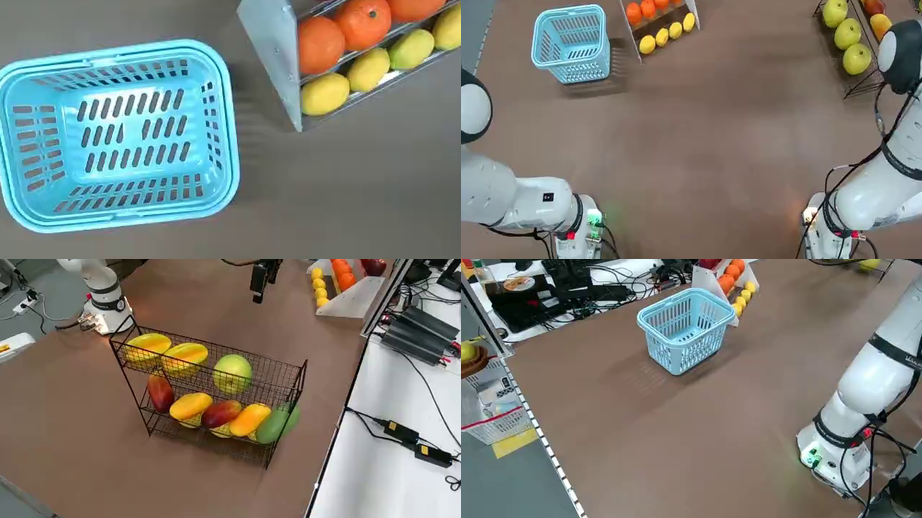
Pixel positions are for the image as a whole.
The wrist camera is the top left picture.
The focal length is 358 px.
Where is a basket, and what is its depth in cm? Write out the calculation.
Location: (115, 55)
Edges: (103, 49), (123, 224)
Size in the image = √((123 − 103)² + (224 − 49)²) = 176 px
Real size ≈ 23.0 cm
Distance = focal length × real size / size in the image = 358 × 23.0 / 176 = 46.8 cm
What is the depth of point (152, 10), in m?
0.617
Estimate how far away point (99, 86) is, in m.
0.618
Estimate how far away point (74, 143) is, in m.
0.649
